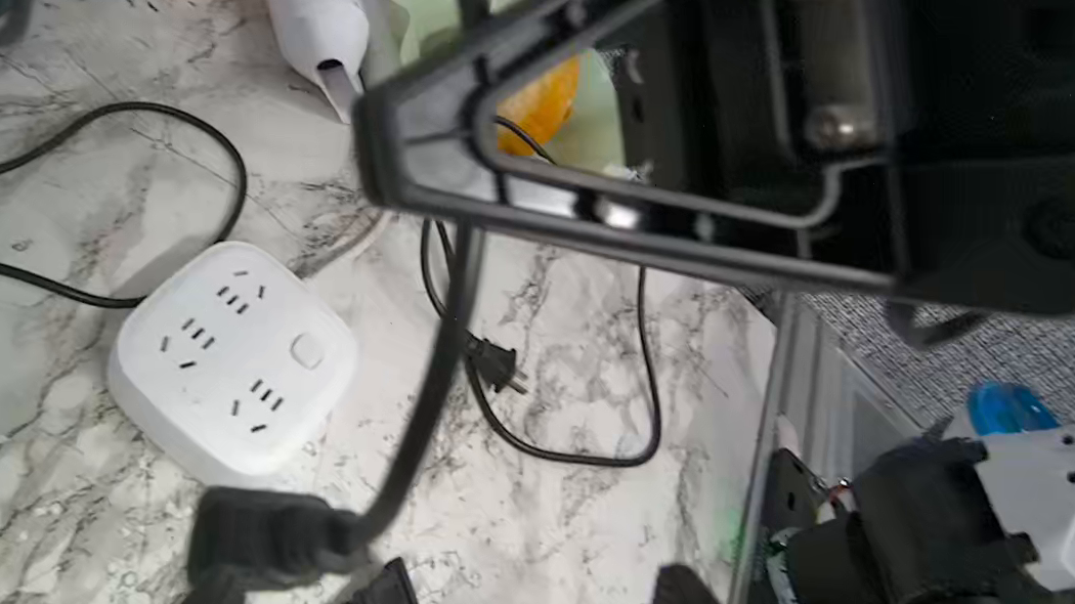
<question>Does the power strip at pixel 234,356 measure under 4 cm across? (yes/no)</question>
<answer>No.</answer>
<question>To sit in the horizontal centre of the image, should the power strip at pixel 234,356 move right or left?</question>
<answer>right</answer>
